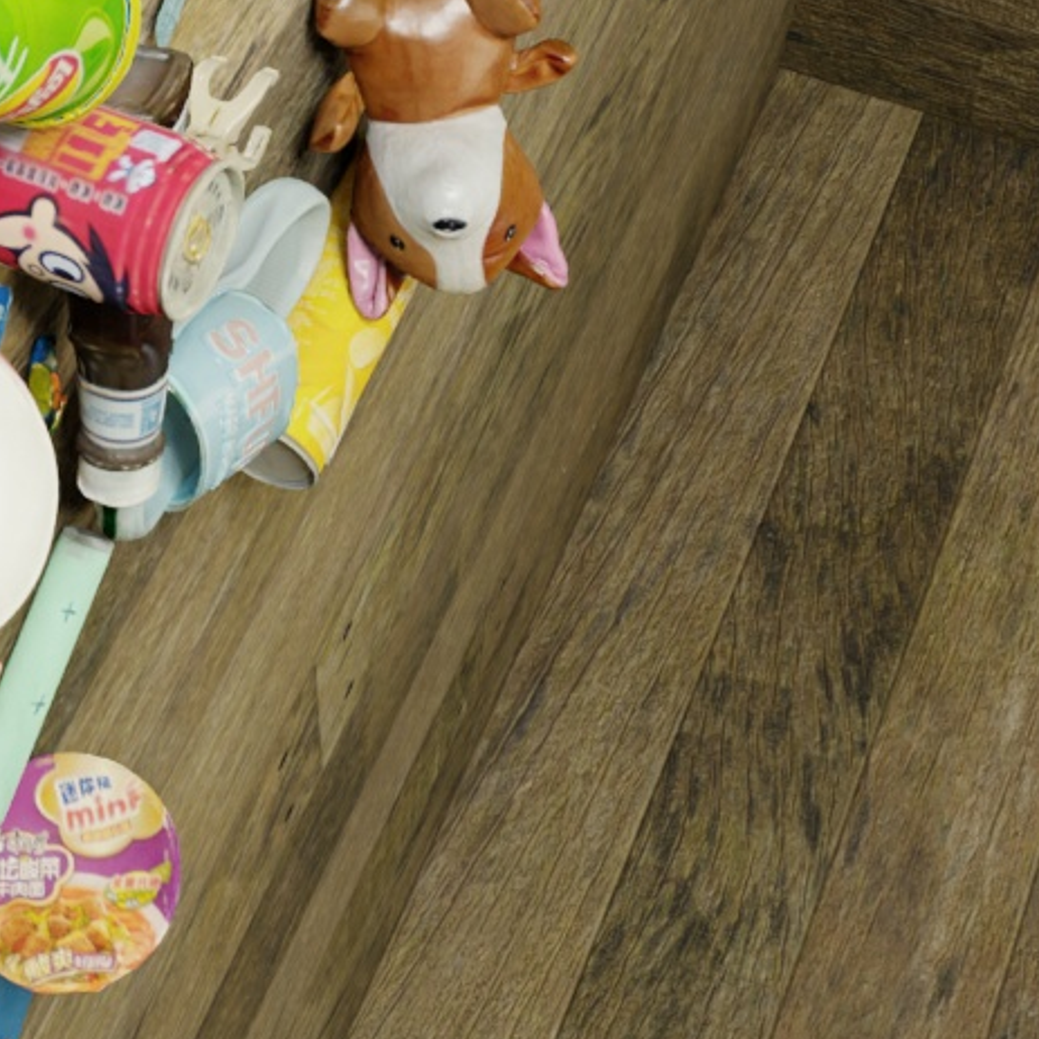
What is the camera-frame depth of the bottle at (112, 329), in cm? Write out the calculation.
Opposite edges: (141, 47), (103, 507)
Actual size across the view ≈ 18.7 cm
Size in the image = √((141 - 103)² + (507 - 47)²) = 462 px
Focal length ≈ 2060 px
Depth = focal length × actual size / size in the image = 2060 × 18.7 / 462 = 83.4 cm
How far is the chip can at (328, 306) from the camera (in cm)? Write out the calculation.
Opposite edges: (349, 199), (244, 472)
Actual size across the view ≈ 16.5 cm
Size in the image = √((349 - 244)² + (472 - 199)²) = 292 px
Depth = focal length × actual size / size in the image = 2060 × 16.5 / 292 = 116.4 cm
